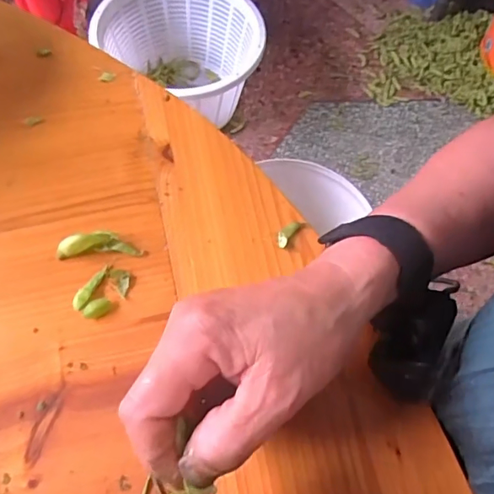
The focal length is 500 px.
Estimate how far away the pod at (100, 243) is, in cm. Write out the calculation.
Edges: (56, 255), (144, 251)
True size: about 5.7 cm
Apparent size = sqrt((144 - 56)^2 + (255 - 251)^2) = 88 px
Distance from the camera = focal length * true size / apparent size = 500 * 5.7 / 88 = 32.4 cm
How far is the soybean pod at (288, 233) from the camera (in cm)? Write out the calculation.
Edges: (299, 221), (279, 248)
True size: about 2.3 cm
Apparent size = sqrt((299 - 279)^2 + (248 - 221)^2) = 34 px
Distance from the camera = focal length * true size / apparent size = 500 * 2.3 / 34 = 33.8 cm
